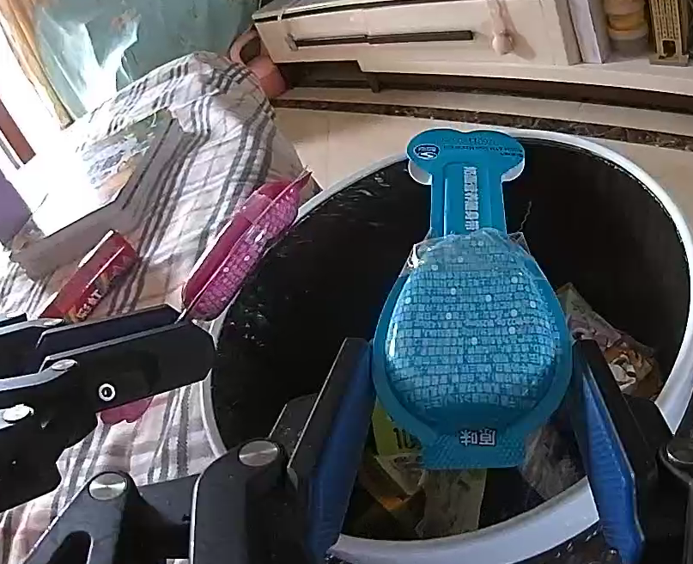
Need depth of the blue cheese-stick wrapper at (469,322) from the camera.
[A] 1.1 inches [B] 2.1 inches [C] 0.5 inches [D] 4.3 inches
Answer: [D] 4.3 inches
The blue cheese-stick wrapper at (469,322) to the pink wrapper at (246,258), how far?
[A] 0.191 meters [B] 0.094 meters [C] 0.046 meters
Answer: [B] 0.094 meters
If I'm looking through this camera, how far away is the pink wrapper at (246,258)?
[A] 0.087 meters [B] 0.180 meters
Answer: [B] 0.180 meters
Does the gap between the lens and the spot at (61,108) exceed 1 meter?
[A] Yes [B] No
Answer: [A] Yes
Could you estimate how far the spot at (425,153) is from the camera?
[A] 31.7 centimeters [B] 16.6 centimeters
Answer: [B] 16.6 centimeters
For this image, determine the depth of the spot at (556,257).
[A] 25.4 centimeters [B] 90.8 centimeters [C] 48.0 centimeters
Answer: [A] 25.4 centimeters
